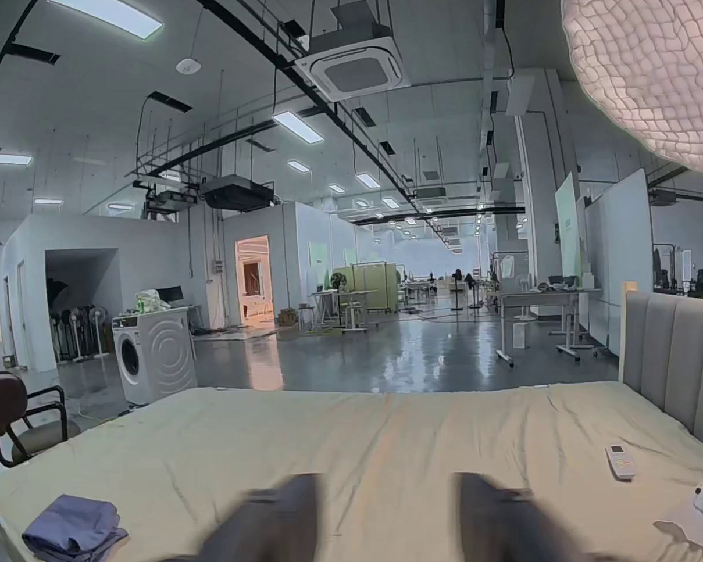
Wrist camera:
> How far away does the spot at pixel (627, 192) sit from the point where this was shot?
2.27 m
> How far away does the spot at pixel (363, 87) sit from the point where this was shot?
3.60 m
> How far away does the spot at pixel (639, 490) sit from the point where this was shot?
0.38 m
> How far away does the spot at pixel (331, 307) sit from the point where this was shot?
7.24 m
> How far away does the spot at pixel (390, 228) sit from the point where this was shot?
7.87 m
> How far away does the spot at pixel (176, 496) sit from the point where this was shot?
0.58 m
> For the log: distance between the spot at pixel (176, 496) and the spot at pixel (363, 87)?
4.16 m
> Between the spot at pixel (538, 219) and the spot at pixel (331, 307), what's the distance?
4.61 m
